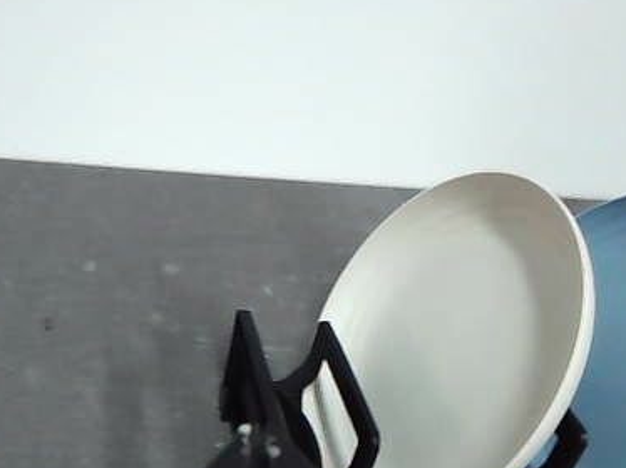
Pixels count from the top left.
Can you estimate how far the white plate @ column 464, row 345 is from point column 507, row 425? Use inches. Digits only.
Answer: 2.5
which is nearer, point column 335, row 211 or point column 87, row 343
Answer: point column 87, row 343
Need depth of the white plate @ column 464, row 345 from the camera. Use inches. Digits only.
Answer: 16.8
what is distance of point column 114, row 181 to the camera
Use inches. Digits only.
Answer: 29.4
Which one is closer to the lens, point column 14, row 273 or point column 248, row 226, in this image?
Answer: point column 14, row 273
How much distance separates the camera from point column 507, row 425? Use inches. Digits only.
Answer: 14.7
Give me the range from the camera to point column 466, row 276. Use inches. Digits only.
Answer: 17.6
How far does point column 87, row 343 sit from point column 335, row 211? Use inches. Digits only.
Answer: 13.4
